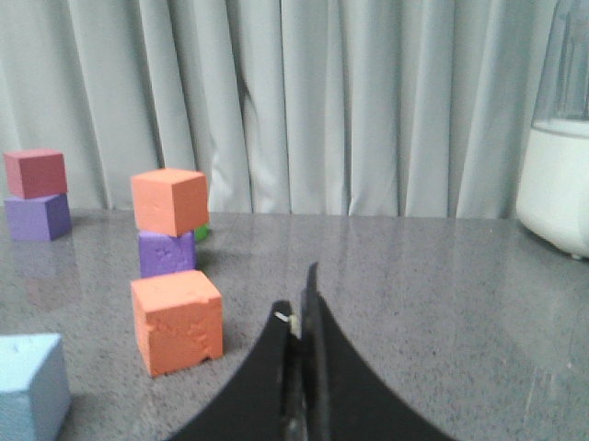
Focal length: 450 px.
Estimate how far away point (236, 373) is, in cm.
8.0
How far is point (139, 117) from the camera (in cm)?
76.8
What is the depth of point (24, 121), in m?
0.781
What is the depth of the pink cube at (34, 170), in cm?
65.5
